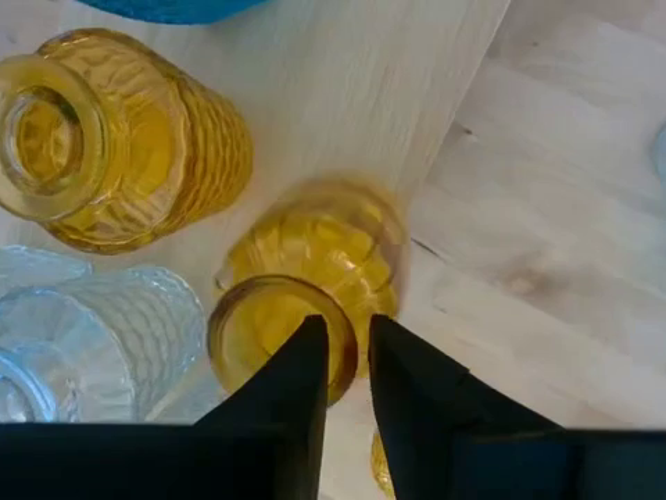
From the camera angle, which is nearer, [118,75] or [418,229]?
[118,75]

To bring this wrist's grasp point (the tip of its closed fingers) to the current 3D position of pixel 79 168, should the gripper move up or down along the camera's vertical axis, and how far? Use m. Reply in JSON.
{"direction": "up", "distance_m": 0.042}

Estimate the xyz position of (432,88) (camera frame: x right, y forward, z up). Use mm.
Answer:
(41, 191, 67)

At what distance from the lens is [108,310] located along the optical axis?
162mm

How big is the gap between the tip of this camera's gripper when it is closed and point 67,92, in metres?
0.096

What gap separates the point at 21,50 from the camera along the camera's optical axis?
377mm

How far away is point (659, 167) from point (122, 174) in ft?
1.095

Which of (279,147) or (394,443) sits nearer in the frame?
(394,443)

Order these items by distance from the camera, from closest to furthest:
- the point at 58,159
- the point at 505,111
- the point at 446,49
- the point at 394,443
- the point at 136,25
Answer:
the point at 394,443, the point at 58,159, the point at 446,49, the point at 136,25, the point at 505,111

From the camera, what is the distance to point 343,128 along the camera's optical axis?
0.200 metres

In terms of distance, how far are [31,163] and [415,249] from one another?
0.893 ft

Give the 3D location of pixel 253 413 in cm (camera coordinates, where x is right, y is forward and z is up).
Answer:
(-1.1, 6.0, -2.2)

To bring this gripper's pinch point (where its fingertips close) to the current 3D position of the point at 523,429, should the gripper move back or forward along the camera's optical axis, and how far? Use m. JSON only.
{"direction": "back", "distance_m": 0.051}

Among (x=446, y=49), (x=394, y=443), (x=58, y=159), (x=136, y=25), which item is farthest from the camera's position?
(x=136, y=25)

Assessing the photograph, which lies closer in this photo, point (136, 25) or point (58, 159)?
point (58, 159)

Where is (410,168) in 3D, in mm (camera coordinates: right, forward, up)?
(33, 198, 35)

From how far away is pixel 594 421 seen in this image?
34.6 cm

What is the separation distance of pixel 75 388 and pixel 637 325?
35.3 centimetres

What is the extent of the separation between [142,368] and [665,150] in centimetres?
33.9

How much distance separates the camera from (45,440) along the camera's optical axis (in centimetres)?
3.3

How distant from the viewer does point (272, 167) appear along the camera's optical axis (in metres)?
0.209

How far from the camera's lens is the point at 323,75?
19.8cm

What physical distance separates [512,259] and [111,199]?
28.7cm

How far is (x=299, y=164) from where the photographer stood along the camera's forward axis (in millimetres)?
206

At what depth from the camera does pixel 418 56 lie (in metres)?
0.189

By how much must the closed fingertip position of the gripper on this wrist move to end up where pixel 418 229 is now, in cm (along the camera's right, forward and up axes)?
(6.1, 23.6, 3.5)
